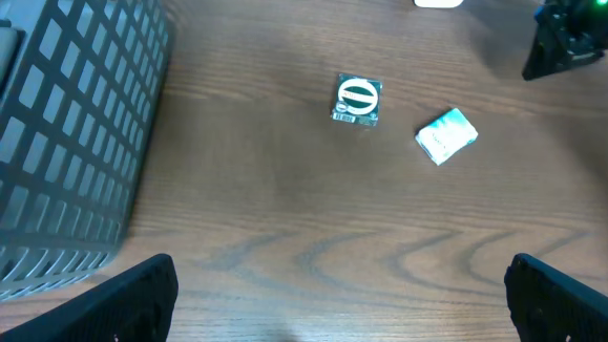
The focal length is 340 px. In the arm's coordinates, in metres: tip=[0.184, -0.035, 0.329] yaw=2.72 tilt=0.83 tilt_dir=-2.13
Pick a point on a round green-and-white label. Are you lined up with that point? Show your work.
Round green-and-white label: at (358, 100)
Going straight down, the gripper lands at: (295, 282)
Offset right in the image ≈ 0.074 m
Offset up in the image ≈ 0.239 m
Image right, in the arm's axes = (cos(yaw), sin(yaw)) = (cos(2.72), sin(2.72)) = (-0.912, 0.409)
Image up, in the arm's axes = (-sin(yaw), cos(yaw)) = (-0.409, -0.912)
Move = offset right × image right + offset up × image up = 0.074 × (-0.912, 0.409) + 0.239 × (-0.409, -0.912) = (-0.165, -0.188) m
Target = tip + move = (0.184, -0.035) + (-0.165, -0.188) = (0.019, -0.223) m
Length of the move = √((-0.165)² + (-0.188)²) = 0.250 m
Lined up (within 0.02 m)? 0.250 ≥ 0.02, so no
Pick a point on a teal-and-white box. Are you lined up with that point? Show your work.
Teal-and-white box: at (447, 135)
Going straight down, the gripper lands at: (295, 282)
Offset right in the image ≈ 0.199 m
Offset up in the image ≈ 0.192 m
Image right, in the arm's axes = (cos(yaw), sin(yaw)) = (cos(2.72), sin(2.72)) = (-0.912, 0.409)
Image up, in the arm's axes = (-sin(yaw), cos(yaw)) = (-0.409, -0.912)
Move = offset right × image right + offset up × image up = 0.199 × (-0.912, 0.409) + 0.192 × (-0.409, -0.912) = (-0.260, -0.094) m
Target = tip + move = (0.184, -0.035) + (-0.260, -0.094) = (-0.076, -0.129) m
Length of the move = √((-0.260)² + (-0.094)²) = 0.276 m
Lined up (within 0.02 m)? 0.276 ≥ 0.02, so no
